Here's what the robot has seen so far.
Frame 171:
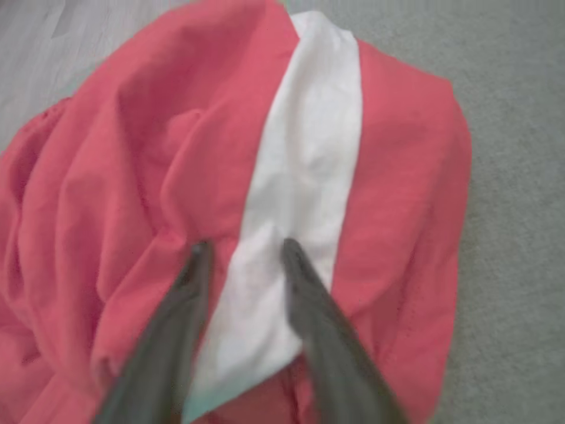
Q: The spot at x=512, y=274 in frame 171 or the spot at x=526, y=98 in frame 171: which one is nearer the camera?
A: spot at x=512, y=274 in frame 171
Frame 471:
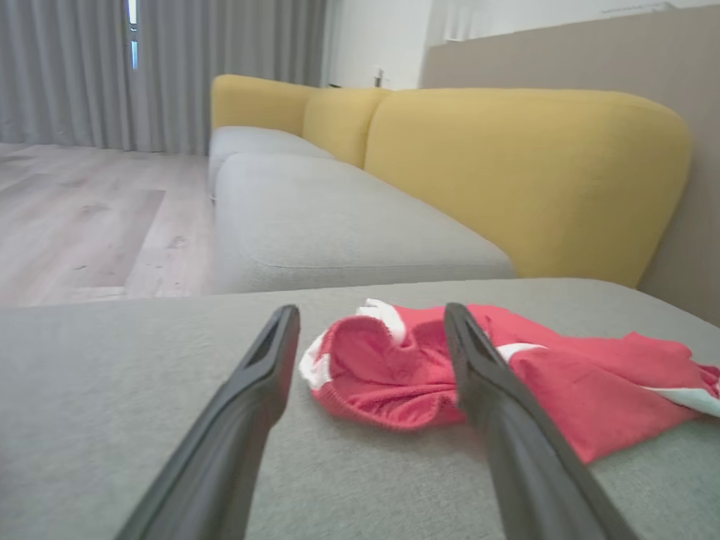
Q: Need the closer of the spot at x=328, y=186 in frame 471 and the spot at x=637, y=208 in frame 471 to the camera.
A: spot at x=637, y=208 in frame 471
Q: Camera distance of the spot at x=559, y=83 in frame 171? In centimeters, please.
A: 17.2
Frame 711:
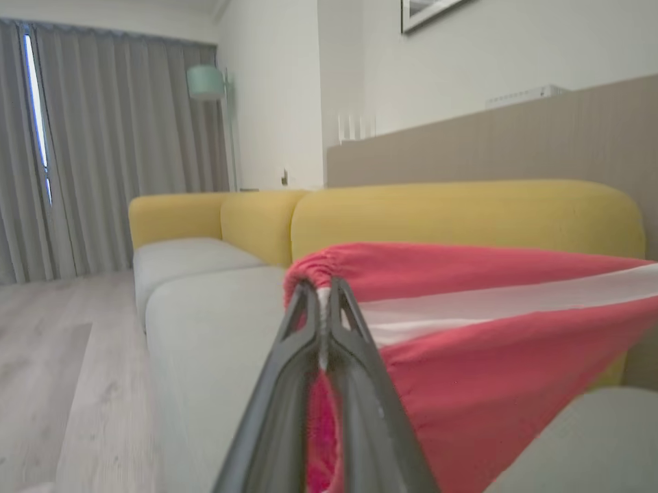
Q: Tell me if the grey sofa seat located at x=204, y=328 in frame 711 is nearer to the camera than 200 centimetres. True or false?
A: true
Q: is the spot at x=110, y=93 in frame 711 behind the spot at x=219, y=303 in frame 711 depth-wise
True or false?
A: true
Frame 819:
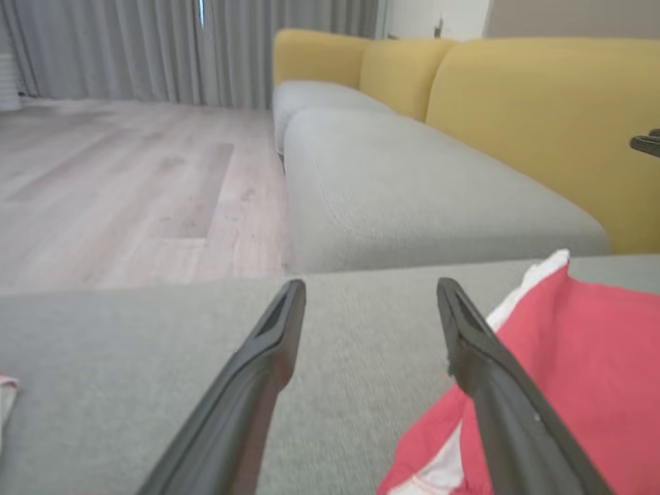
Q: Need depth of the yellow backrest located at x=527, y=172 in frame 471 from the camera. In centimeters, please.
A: 78.5
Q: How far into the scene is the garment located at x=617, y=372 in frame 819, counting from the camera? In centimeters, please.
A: 18.5
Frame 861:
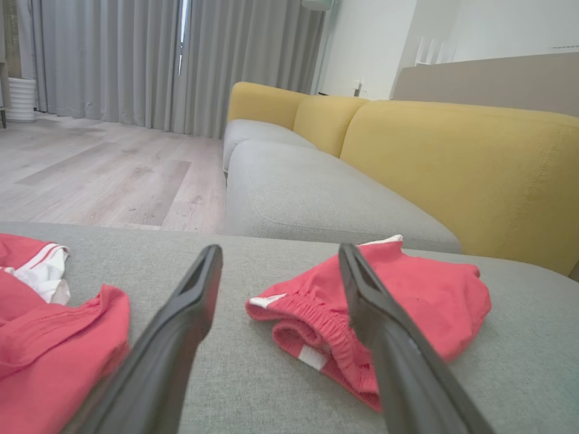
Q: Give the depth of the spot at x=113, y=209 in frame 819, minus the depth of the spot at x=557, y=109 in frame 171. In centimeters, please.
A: 109.7
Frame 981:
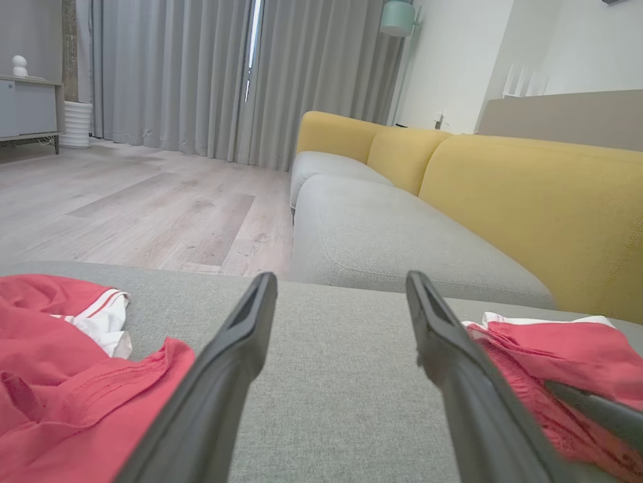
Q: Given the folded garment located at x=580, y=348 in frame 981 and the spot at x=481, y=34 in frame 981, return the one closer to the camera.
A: folded garment located at x=580, y=348 in frame 981
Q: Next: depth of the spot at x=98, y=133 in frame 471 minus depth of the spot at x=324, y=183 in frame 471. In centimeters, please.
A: 197.3
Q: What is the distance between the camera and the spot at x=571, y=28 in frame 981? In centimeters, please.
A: 156.1
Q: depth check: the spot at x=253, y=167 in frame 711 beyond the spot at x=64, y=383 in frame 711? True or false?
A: true
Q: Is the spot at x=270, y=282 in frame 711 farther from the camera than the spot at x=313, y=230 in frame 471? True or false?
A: true
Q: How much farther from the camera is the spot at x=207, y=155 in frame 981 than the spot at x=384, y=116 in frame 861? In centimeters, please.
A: 218.6
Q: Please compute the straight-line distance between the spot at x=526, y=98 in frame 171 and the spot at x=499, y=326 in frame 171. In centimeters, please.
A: 12.6
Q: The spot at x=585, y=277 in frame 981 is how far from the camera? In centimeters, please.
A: 69.5
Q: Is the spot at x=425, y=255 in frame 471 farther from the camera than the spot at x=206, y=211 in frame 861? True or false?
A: false
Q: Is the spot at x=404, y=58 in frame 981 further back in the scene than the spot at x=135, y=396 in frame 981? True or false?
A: true
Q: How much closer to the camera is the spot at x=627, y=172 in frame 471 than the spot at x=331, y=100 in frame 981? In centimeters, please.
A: 281.2
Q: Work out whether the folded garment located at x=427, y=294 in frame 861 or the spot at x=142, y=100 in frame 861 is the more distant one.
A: spot at x=142, y=100 in frame 861
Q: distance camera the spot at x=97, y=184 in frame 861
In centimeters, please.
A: 148.9
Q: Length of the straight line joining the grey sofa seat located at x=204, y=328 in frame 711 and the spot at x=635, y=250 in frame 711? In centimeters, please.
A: 93.3
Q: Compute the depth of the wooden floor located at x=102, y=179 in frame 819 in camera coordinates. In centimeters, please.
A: 148.7
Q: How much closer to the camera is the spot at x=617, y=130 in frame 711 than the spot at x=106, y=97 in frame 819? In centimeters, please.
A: 234.4
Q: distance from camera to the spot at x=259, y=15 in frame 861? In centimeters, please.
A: 318.5
